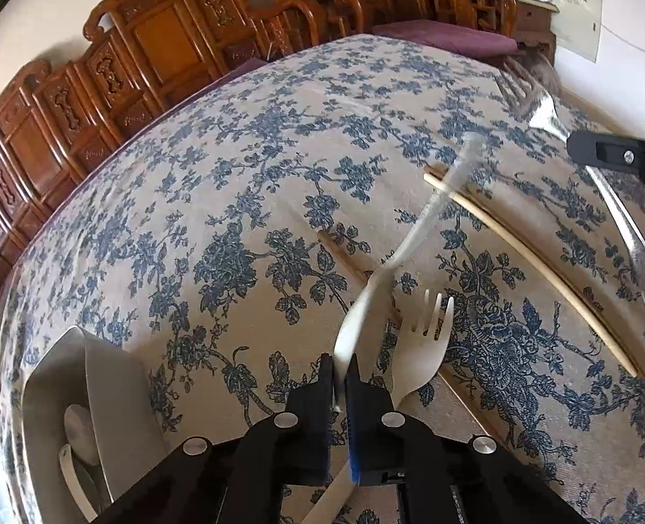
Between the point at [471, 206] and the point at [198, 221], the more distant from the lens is the point at [198, 221].
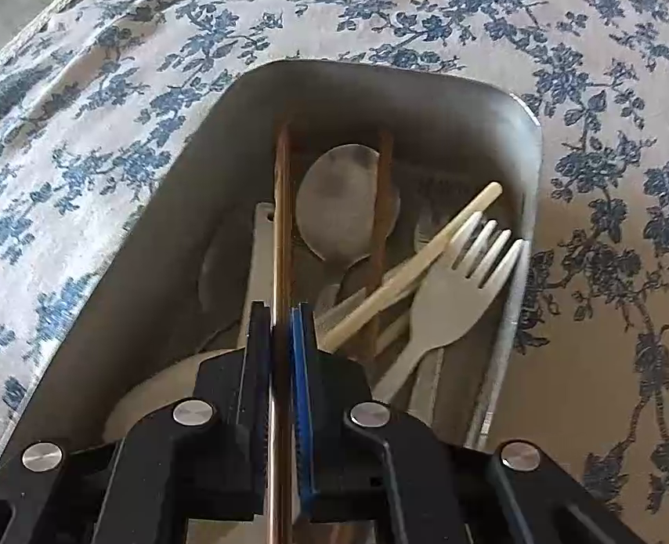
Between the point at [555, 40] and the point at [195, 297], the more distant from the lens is the point at [555, 40].
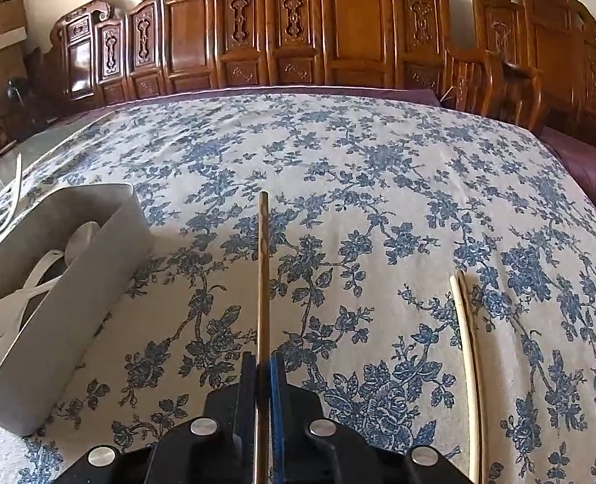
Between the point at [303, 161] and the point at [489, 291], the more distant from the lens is the point at [303, 161].
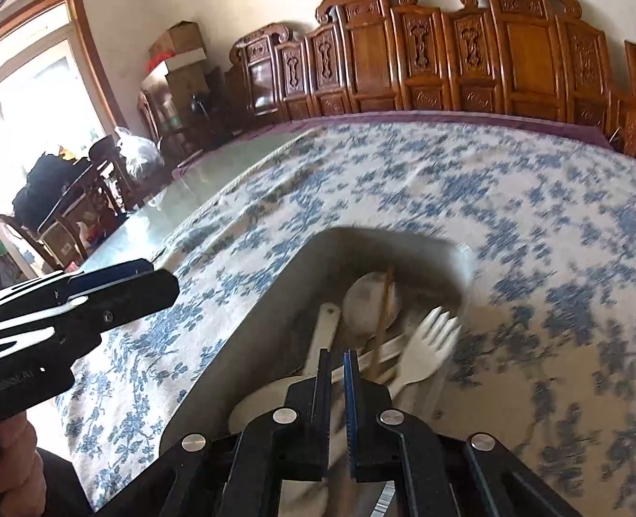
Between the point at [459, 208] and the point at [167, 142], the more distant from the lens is the point at [167, 142].
